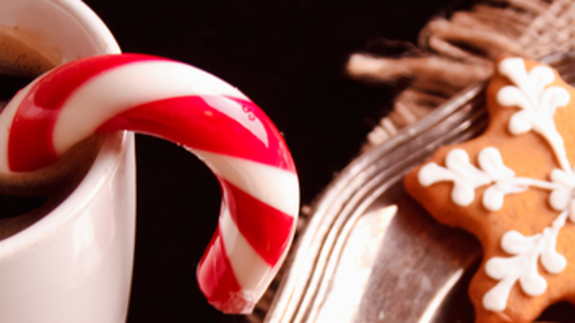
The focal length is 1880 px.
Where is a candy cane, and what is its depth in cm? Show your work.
Pixel: (176, 122)
Opposite edges: (36, 80), (293, 223)
Apparent size = sqrt((293 - 36)^2 + (223 - 80)^2) = 294 px
True size: about 5.7 cm
Distance from the camera = focal length * true size / apparent size = 1880 * 5.7 / 294 = 36.4 cm
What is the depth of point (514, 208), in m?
0.43
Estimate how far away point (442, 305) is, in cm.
43.8
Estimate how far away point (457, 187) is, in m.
0.43
